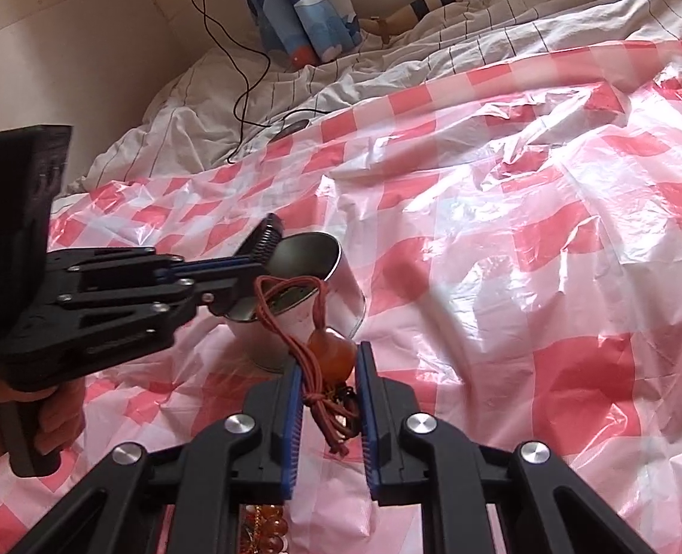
camera-to-point <415, 187> distance: 327 mm
camera-to-point <566, 138> distance: 290 mm
camera-to-point <559, 415> distance: 134 mm
